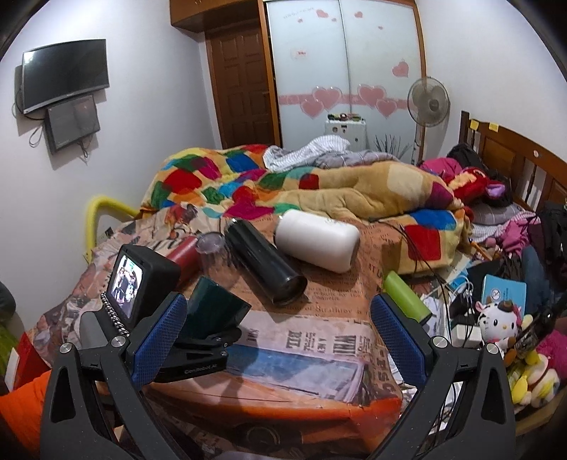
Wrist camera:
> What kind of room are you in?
A bedroom
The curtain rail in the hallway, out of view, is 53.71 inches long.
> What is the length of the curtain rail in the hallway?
53.71 inches
> I need to know if the colourful blanket at pixel x=284, y=184 is closer than 1000 millimetres to the camera.
Yes.
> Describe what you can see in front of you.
Several rounded, cylinder-like objects in black, white, green and other colours lie on a patterned cover, with bright multicoloured blankets behind them. At the back there is a brown wooden door, pale panels decorated with pink hearts, and a standing fan. Soft toys and piled clothes are on the right, and a dark screen is mounted on the left wall.
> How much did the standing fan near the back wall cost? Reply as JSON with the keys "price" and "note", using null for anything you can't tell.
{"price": null, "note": "The price of the fan can't be told from the photo."}
